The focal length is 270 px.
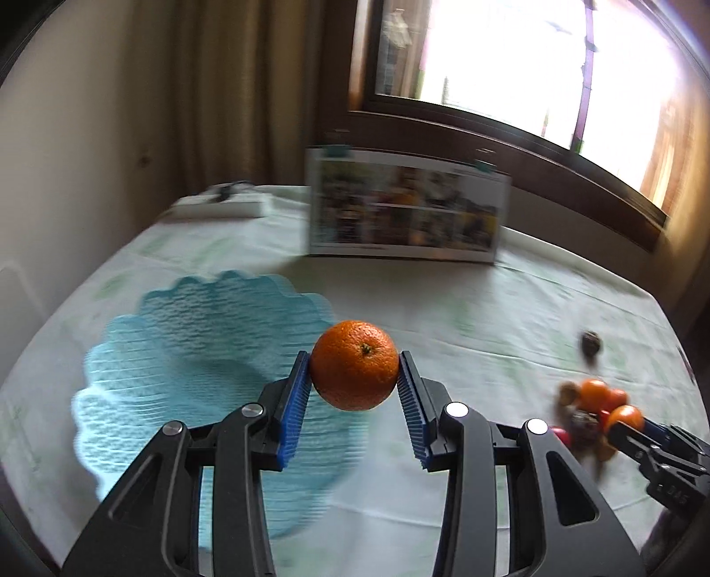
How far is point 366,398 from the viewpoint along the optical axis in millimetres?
102

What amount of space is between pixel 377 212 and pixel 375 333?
0.26m

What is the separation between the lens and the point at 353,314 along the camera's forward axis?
0.920 feet

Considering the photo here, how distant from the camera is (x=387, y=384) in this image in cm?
10.4

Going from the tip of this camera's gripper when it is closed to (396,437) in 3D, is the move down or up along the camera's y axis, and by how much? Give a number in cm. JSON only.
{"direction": "down", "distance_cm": 7.5}

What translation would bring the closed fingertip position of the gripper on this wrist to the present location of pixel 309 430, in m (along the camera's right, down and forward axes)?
(-0.027, 0.055, 0.028)

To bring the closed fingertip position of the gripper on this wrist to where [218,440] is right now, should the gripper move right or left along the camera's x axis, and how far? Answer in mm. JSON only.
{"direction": "left", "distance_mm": 36}

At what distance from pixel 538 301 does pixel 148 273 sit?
55.0 cm

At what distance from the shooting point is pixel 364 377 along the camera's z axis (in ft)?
0.33

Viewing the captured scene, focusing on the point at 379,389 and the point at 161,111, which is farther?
the point at 161,111

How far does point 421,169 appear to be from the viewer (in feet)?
1.06

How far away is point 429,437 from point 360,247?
0.31m

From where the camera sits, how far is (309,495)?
0.376 ft

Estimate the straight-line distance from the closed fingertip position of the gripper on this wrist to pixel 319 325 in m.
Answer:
0.07

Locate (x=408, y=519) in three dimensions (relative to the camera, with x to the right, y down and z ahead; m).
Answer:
(0.037, 0.154, 0.133)

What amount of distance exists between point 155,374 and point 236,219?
0.31 m

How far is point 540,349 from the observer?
0.26 meters

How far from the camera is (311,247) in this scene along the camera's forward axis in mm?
351

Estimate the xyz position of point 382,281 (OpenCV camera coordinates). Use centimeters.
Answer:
(3.6, -1.2, 32.8)

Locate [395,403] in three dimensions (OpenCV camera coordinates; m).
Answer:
(0.035, 0.091, 0.206)

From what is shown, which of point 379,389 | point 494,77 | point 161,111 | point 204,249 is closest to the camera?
point 379,389

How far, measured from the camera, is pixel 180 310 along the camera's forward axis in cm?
21.0

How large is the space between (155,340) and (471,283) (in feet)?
1.21

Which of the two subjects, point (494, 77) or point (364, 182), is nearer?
point (364, 182)

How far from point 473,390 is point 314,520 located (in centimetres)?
17.2

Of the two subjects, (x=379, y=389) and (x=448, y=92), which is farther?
(x=448, y=92)

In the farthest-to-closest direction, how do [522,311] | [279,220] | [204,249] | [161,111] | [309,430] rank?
1. [161,111]
2. [279,220]
3. [204,249]
4. [522,311]
5. [309,430]
